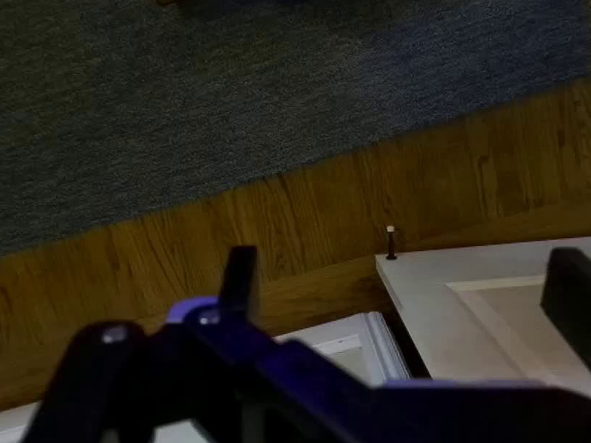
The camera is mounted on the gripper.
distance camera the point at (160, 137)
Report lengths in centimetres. 118.9 cm
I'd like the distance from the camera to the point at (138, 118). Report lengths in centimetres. 117.6 cm
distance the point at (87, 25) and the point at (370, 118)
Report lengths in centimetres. 63.0 cm
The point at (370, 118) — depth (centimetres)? 119.9 cm
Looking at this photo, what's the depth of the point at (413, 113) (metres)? 1.201 m
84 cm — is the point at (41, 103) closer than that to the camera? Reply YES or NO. NO
